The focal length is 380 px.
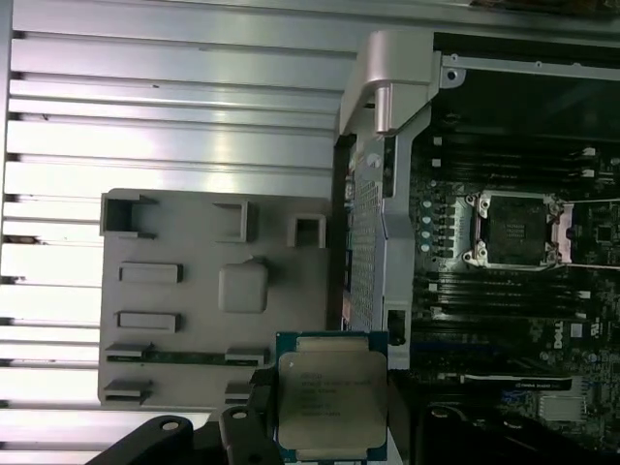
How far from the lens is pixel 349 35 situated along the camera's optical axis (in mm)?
380

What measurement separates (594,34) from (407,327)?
15.93 inches

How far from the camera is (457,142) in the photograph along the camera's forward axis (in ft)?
1.211

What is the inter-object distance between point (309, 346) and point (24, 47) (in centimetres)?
41.7

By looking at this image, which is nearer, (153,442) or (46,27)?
(153,442)

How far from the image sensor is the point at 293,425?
144mm

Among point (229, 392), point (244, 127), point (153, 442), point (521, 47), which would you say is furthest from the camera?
point (244, 127)

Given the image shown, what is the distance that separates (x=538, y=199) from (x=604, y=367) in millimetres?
181

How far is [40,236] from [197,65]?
226 mm

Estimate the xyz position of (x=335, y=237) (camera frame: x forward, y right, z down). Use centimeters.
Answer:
(36.6, 2.5, 0.1)

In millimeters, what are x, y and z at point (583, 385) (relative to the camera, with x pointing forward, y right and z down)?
(372, 269, 145)

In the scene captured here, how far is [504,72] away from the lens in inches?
8.71

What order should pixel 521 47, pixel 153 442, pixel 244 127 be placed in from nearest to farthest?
pixel 153 442
pixel 521 47
pixel 244 127

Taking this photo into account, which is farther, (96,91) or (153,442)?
(96,91)

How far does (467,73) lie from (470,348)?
257mm

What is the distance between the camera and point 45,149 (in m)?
0.367

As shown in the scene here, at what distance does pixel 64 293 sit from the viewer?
36.7cm

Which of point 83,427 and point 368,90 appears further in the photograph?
point 83,427

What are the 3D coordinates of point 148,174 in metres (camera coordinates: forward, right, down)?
(0.371, -0.157, -0.061)

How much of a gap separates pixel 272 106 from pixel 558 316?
13.76 inches

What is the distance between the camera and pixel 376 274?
0.232 m

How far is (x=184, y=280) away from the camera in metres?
0.366

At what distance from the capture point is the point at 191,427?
10.0 centimetres
